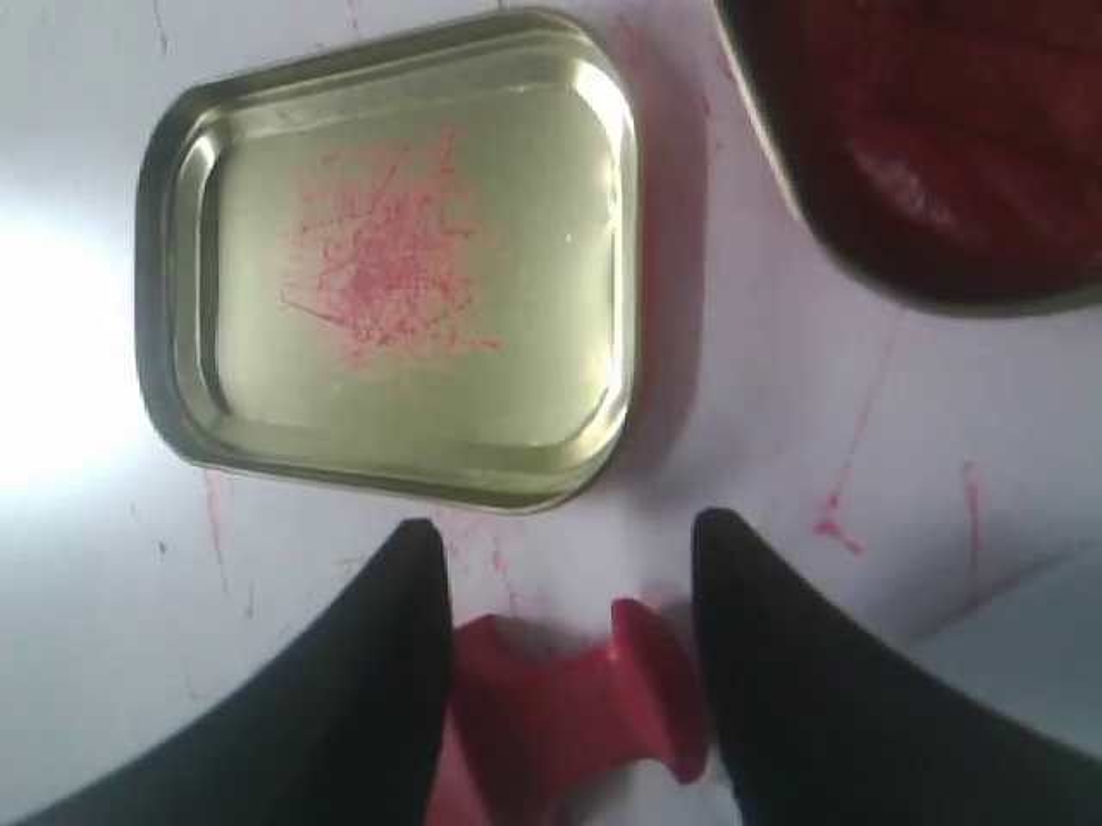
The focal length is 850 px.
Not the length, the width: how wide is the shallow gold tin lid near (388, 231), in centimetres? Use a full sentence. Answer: The true width of the shallow gold tin lid near (388, 231) is 9.4 cm.
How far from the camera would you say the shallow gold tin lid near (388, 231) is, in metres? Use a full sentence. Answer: Seen from the camera, the shallow gold tin lid near (388, 231) lies at a depth of 0.184 m.
